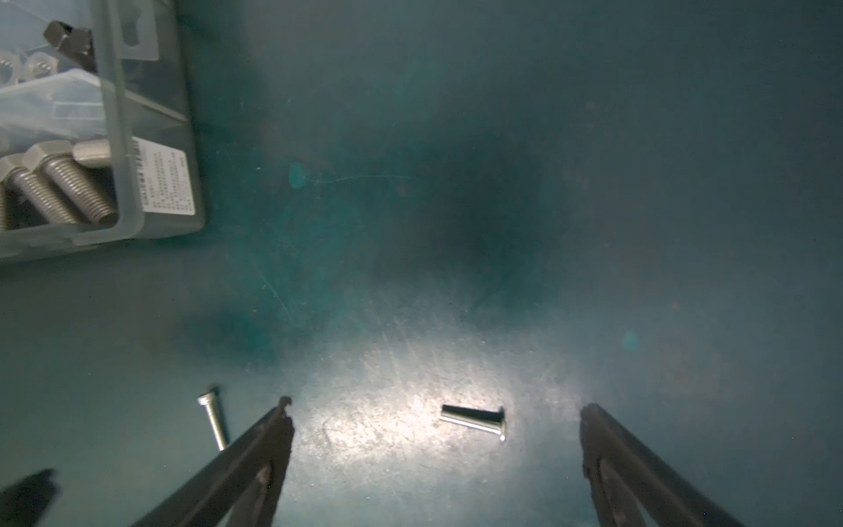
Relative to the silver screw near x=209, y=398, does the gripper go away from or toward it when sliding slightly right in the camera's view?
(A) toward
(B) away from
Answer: (B) away from
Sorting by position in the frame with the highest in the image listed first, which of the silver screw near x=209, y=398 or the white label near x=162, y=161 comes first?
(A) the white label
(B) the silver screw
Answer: (A) the white label
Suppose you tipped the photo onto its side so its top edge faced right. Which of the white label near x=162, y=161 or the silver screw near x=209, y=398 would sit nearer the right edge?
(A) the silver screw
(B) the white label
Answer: (B) the white label
